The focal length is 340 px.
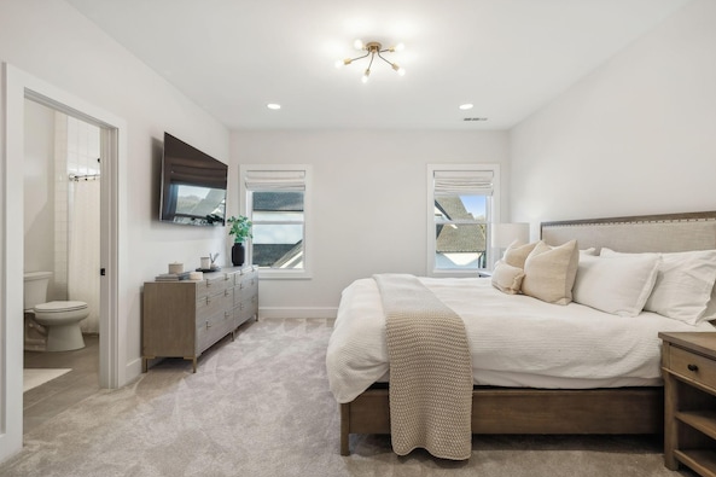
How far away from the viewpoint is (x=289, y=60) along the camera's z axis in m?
2.85

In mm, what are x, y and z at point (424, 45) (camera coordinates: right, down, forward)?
(508, -1478, 2613)

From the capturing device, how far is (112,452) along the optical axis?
1812 millimetres

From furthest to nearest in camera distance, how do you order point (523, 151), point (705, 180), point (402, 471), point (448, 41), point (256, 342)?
point (523, 151), point (256, 342), point (448, 41), point (705, 180), point (402, 471)

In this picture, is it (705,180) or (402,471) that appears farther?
(705,180)

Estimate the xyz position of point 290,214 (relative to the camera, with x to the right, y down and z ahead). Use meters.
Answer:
(-0.97, -0.35, 4.92)

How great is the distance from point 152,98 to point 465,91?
116 inches

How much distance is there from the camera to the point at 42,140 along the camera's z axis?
12.3 feet

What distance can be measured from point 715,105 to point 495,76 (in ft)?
5.13

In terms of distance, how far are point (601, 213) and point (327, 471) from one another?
293 centimetres

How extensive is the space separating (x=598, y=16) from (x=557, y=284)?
1799mm

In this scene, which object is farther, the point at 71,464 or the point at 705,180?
the point at 705,180

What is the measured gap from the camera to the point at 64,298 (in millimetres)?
3818

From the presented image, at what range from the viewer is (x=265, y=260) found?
496 centimetres

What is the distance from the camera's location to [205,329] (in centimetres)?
304

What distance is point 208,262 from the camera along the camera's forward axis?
11.9 ft

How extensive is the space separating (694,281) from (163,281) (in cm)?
366

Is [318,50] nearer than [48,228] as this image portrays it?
Yes

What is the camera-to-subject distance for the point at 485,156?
15.5 ft

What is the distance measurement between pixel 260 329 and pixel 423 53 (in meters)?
3.38

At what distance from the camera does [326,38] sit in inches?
99.0

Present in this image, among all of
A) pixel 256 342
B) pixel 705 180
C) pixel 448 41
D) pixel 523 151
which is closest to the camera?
pixel 705 180

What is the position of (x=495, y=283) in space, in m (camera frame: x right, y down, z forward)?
(1.22, 0.39, 3.03)
